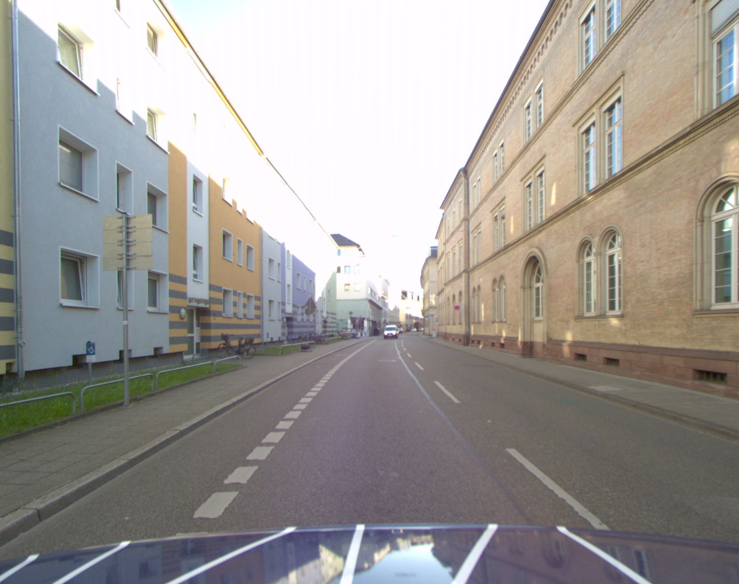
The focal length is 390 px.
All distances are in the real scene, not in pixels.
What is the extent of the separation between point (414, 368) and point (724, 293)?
29.2 ft

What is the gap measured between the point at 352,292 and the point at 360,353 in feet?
143

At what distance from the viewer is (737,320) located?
25.8 feet

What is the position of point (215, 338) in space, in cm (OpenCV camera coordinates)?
(-684, 207, 1702)

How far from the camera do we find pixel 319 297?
40617 mm

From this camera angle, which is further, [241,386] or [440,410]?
[241,386]

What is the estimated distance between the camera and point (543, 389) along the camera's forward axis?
35.1ft

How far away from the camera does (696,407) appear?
764cm

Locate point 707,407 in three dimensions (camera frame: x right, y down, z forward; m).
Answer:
(6.71, 2.30, 7.74)

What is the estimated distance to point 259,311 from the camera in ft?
77.0

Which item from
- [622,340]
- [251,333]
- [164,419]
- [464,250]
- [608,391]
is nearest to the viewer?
[164,419]

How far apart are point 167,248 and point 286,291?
51.9 feet

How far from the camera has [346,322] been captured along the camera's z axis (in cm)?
6625

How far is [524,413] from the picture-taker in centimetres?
744

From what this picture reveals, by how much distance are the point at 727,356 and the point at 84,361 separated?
547 inches

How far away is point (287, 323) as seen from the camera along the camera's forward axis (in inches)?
1225

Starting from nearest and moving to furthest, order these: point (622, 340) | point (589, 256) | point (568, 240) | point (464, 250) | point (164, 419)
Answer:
1. point (164, 419)
2. point (622, 340)
3. point (589, 256)
4. point (568, 240)
5. point (464, 250)

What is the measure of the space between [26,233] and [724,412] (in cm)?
1421

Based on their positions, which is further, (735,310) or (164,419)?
(735,310)

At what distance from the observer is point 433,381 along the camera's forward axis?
37.4ft

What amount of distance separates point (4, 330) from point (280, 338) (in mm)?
20246

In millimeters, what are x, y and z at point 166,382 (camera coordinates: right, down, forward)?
(-5300, 2352, 9882)

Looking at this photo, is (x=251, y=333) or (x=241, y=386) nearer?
(x=241, y=386)
